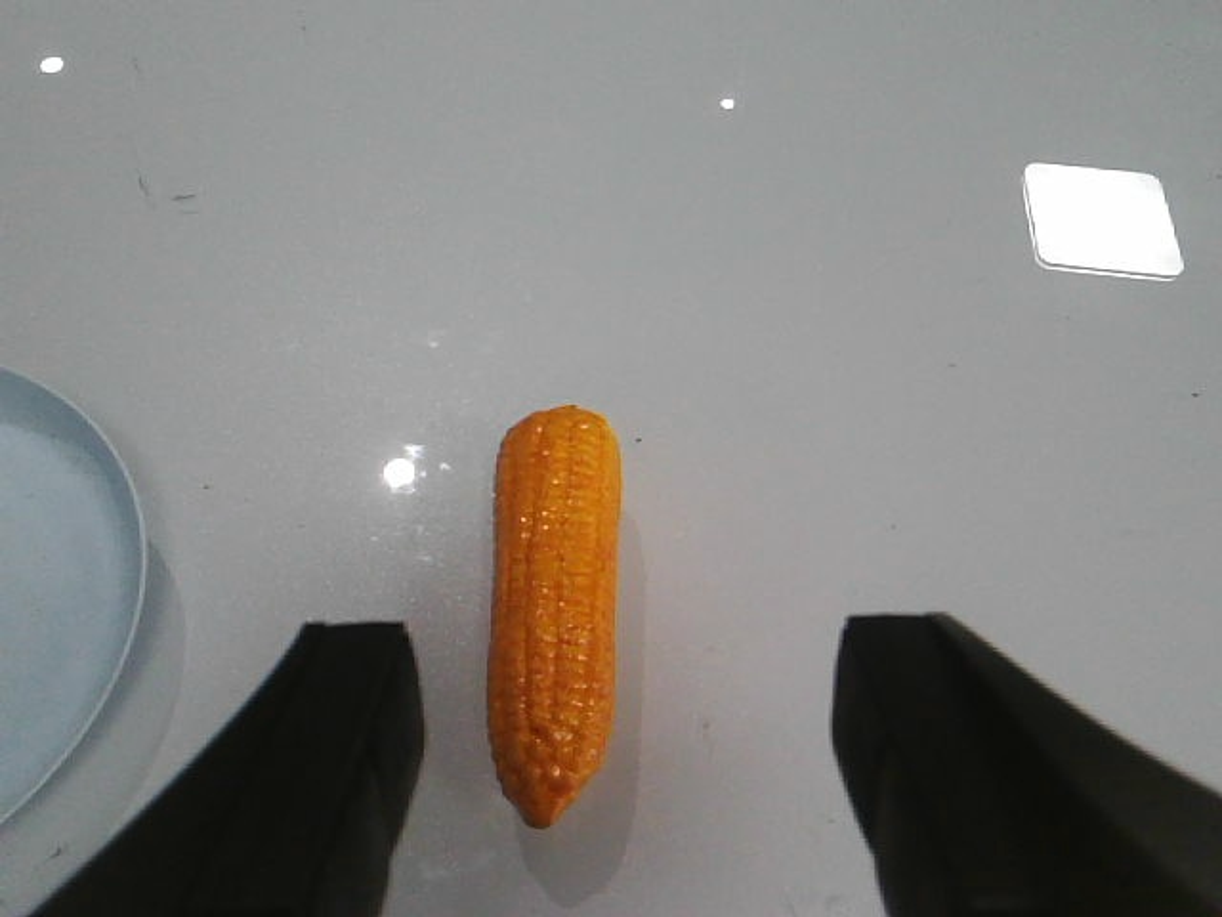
The span of the corn along its longest direction is 132mm.
Measured across, the corn comes to 37mm.
The corn sits 308mm from the camera.
